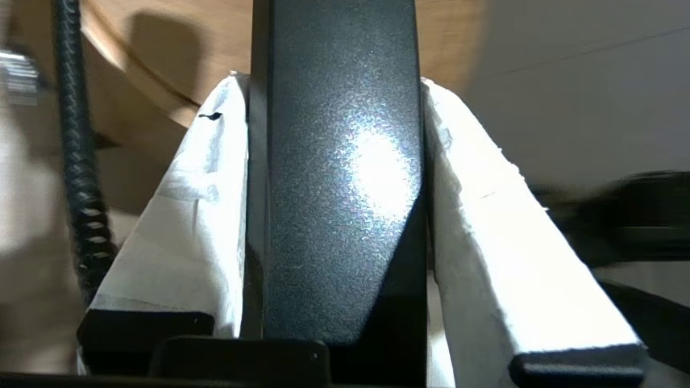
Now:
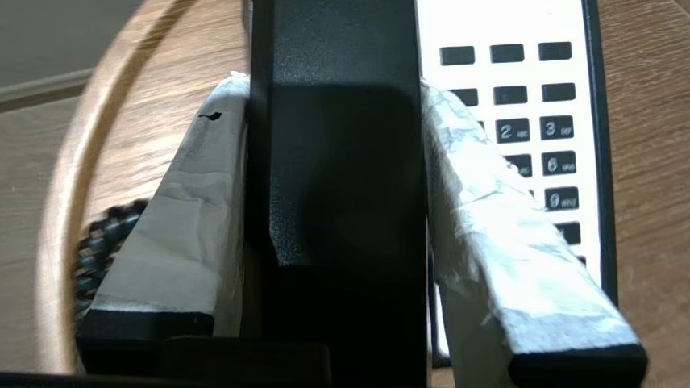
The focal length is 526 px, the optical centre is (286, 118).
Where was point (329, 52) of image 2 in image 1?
moved
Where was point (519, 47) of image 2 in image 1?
out of view
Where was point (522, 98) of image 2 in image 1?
out of view
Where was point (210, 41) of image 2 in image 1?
out of view
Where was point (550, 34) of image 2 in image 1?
out of view
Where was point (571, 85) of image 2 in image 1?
out of view
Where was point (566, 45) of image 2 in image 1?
out of view
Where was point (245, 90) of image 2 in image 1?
on the gripper
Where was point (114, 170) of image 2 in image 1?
out of view
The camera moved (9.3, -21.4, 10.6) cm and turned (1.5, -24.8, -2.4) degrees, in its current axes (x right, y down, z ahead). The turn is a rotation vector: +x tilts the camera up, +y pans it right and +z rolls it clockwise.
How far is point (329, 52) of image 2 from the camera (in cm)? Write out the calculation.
Same point in image 1: it moved, so can't triangulate
Estimated depth: about 10.4 cm
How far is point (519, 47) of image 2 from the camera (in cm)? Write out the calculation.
Same point in image 1: out of view, so can't triangulate
Estimated depth: about 23.2 cm
